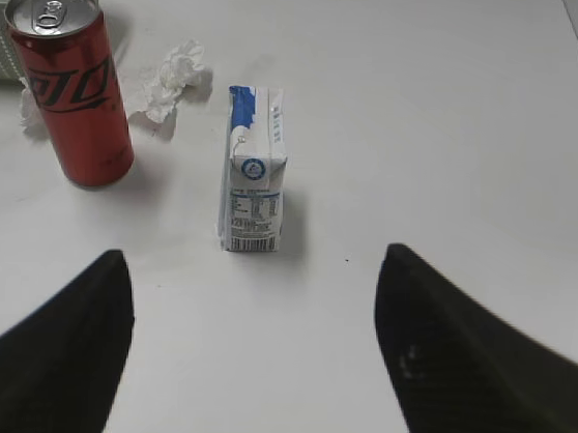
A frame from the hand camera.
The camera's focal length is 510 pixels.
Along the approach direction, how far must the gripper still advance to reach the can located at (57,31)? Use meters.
0.20 meters
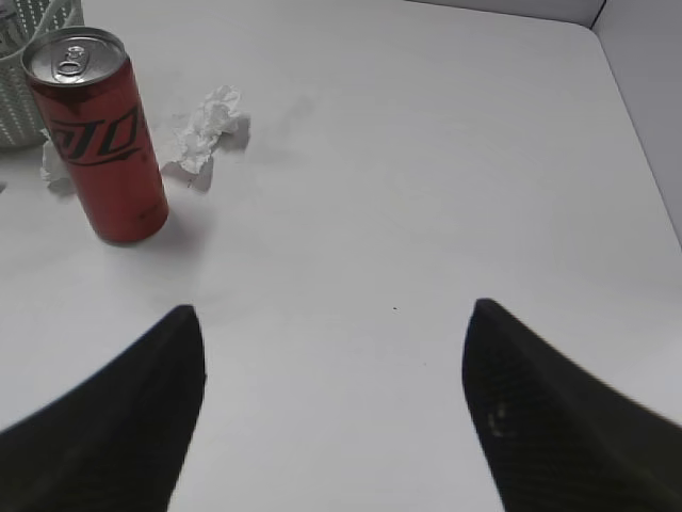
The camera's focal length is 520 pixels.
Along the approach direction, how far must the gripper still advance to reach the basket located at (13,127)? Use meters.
0.31 meters
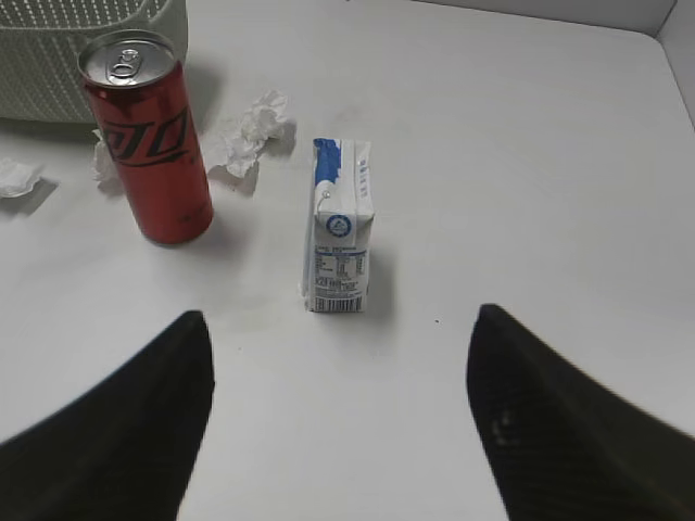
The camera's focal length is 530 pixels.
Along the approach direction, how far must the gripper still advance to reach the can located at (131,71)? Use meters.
0.20 meters
